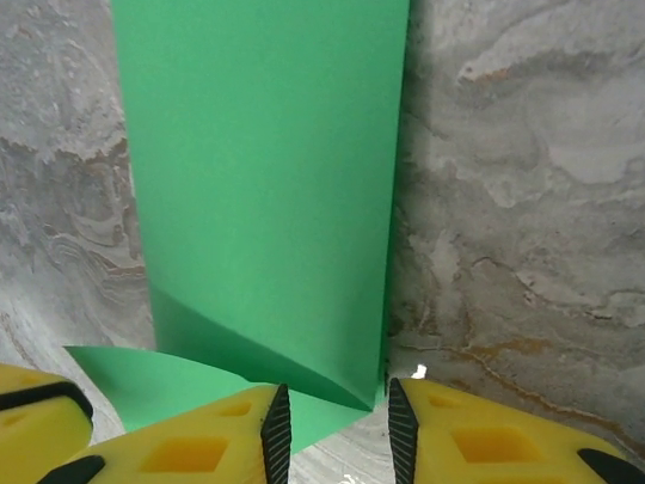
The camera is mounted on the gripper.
What distance is the folded green paper at (266, 166) from the camera at in cm?
10.9 cm.

Which is nearer to us in this shot, point (373, 178) or point (59, 4)?
Point (373, 178).

Camera distance of point (209, 59) in cm?
11.4 cm.

